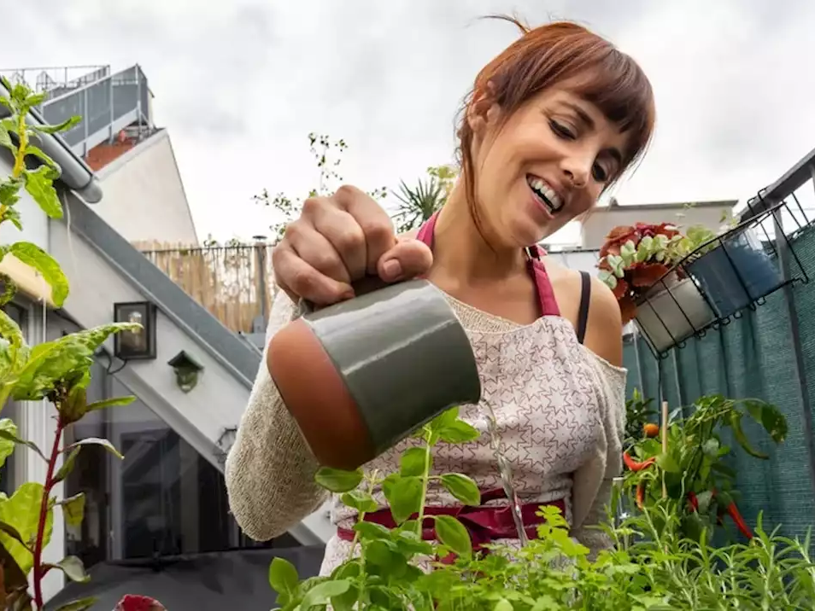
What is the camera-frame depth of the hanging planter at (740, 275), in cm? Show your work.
Edges: (705, 298), (770, 257)
Physical span across the view ~ 14.6 cm
Span in pixels = sqrt((770 - 705)**2 + (298 - 257)**2) = 77 px
Focal length ~ 790 px
Depth = focal length * physical span / span in pixels = 790 * 14.6 / 77 = 149.8 cm
